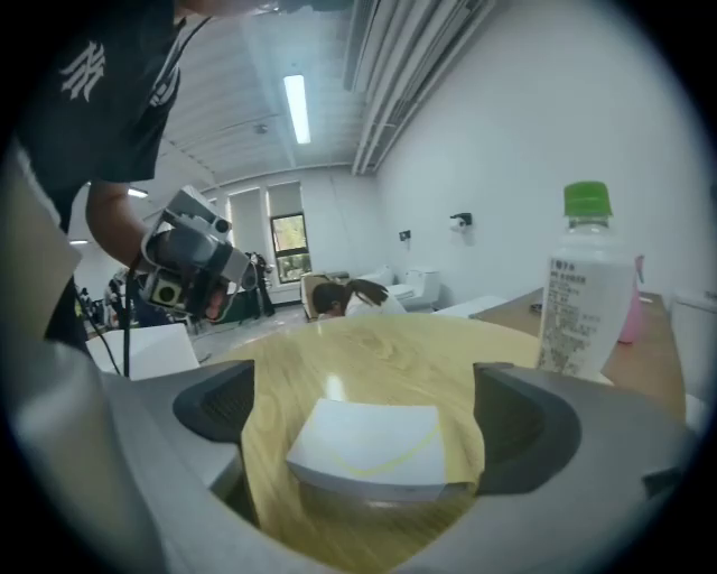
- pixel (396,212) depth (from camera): 7.5 feet.
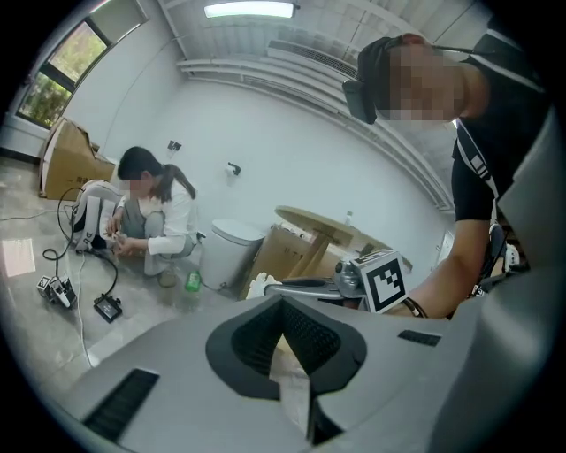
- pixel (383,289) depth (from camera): 0.4 feet.
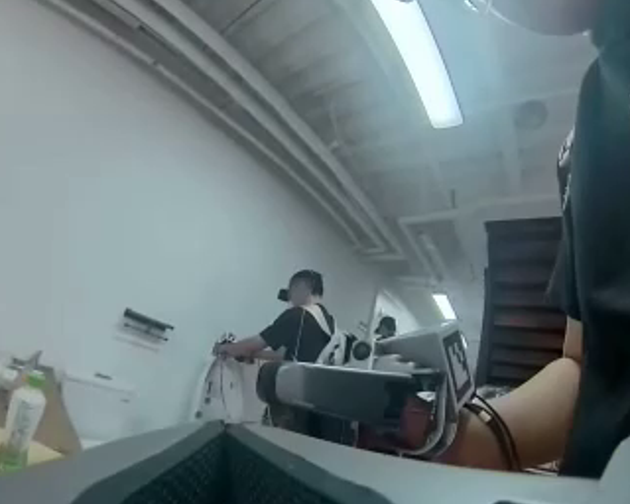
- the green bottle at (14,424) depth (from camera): 0.8 feet.
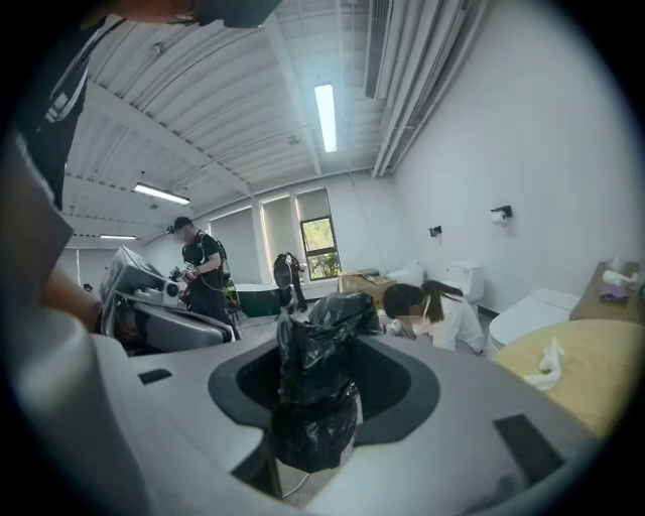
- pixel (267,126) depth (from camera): 4.8 feet.
